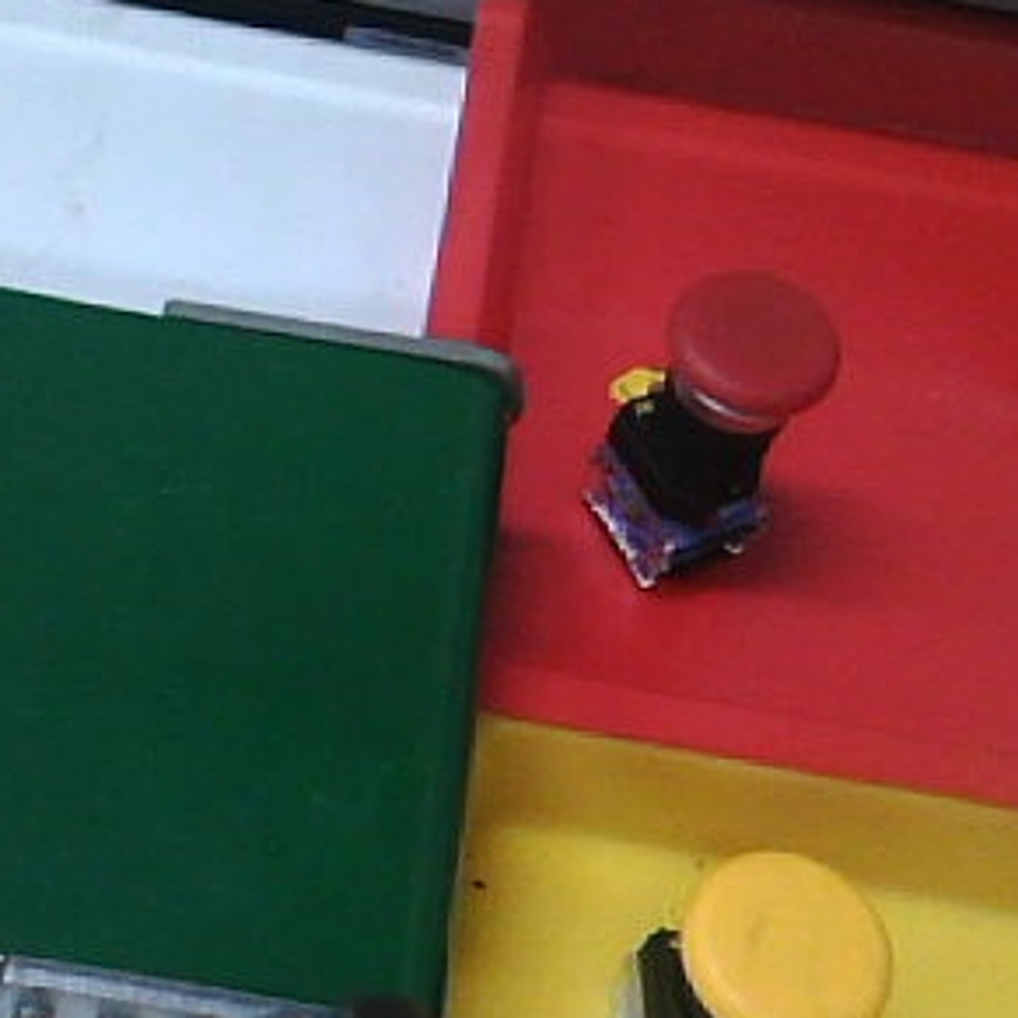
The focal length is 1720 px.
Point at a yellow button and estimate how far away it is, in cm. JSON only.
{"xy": [788, 953], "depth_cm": 31.0}
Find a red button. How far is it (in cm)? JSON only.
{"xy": [750, 334], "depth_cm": 37.2}
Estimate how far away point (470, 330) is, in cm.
43.2
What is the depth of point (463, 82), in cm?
51.4
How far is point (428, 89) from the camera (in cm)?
51.2
